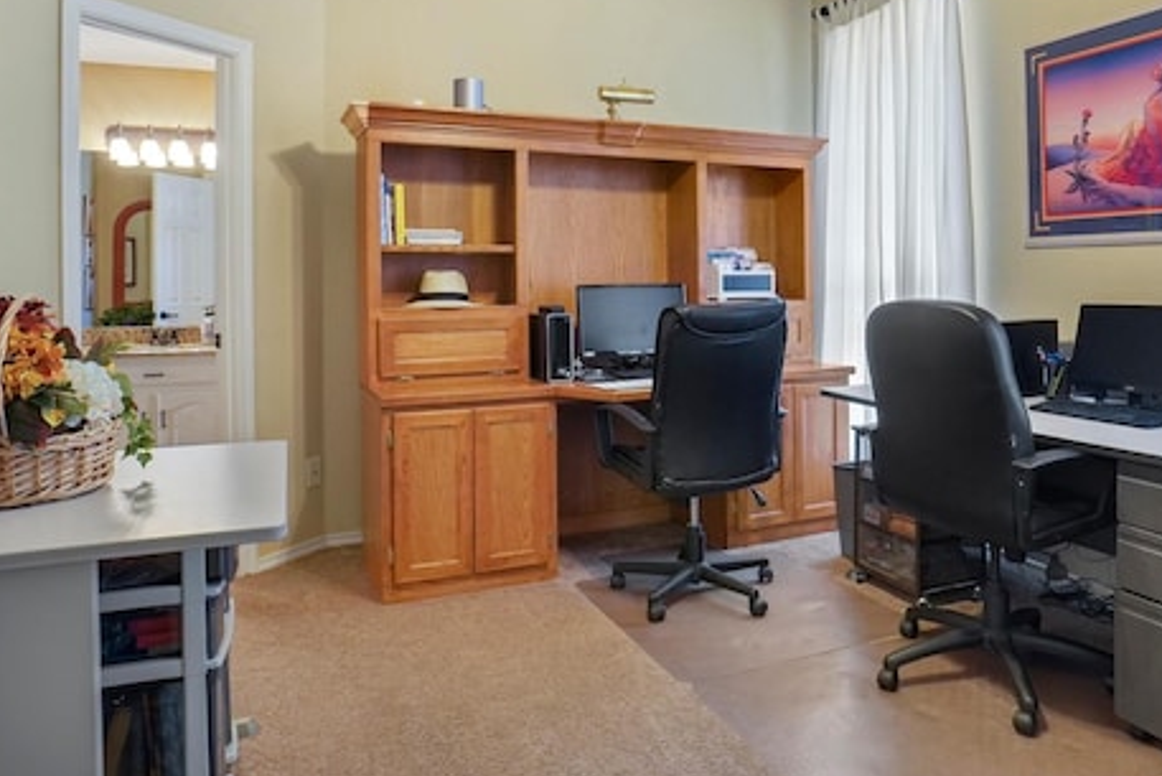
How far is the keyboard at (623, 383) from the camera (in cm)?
339.1
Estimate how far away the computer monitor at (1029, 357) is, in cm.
309.0
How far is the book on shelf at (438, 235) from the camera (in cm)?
351.4
